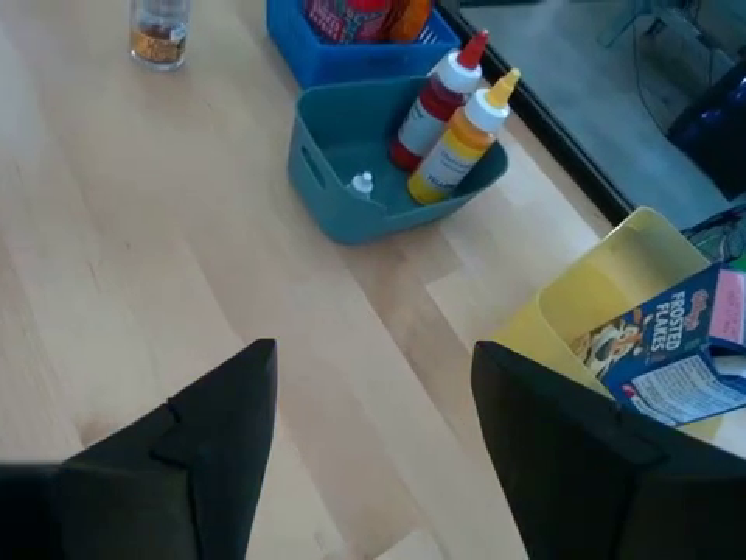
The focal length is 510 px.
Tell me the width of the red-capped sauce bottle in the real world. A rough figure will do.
0.03 m
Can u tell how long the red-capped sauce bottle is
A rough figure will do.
0.12 m
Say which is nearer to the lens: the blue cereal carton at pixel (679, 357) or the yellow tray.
the blue cereal carton
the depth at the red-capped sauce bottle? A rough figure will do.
0.35 m
